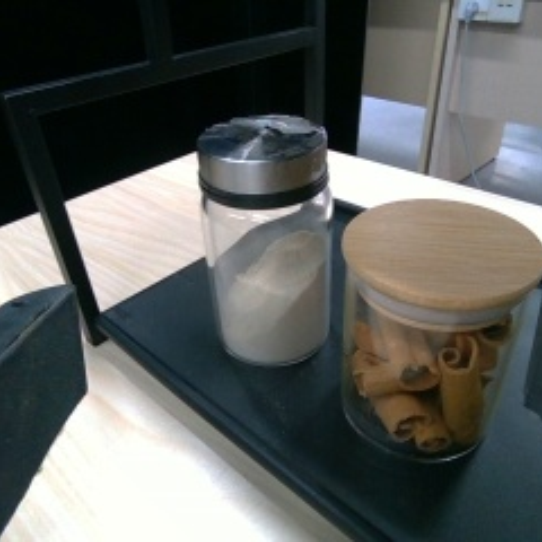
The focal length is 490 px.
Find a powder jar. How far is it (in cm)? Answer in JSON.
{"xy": [265, 240], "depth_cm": 19.0}
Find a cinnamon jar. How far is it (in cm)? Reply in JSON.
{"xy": [439, 326], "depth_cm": 14.9}
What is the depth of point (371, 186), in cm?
42.6
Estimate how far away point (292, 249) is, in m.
0.195
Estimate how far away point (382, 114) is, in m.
2.391
